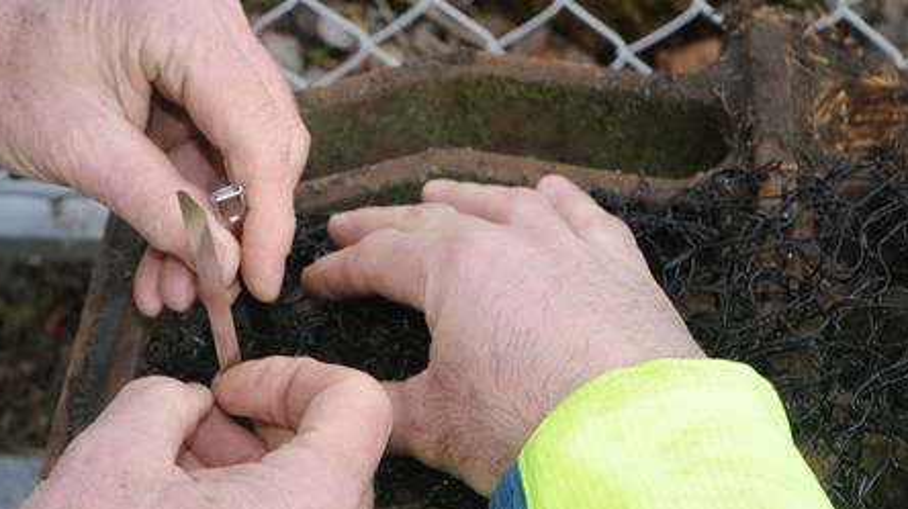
Relative to the camera, the black mesh net sits at a depth of 35.8 in.
Relative to the camera, the spot at pixel (769, 266) sits at a depth of 36.3 in.
Relative to the camera, the metal tool @ (211, 283) sits at a depth of 32.8 in.
Relative to the camera, the spot at pixel (565, 236) sits at a depth of 35.0 in.
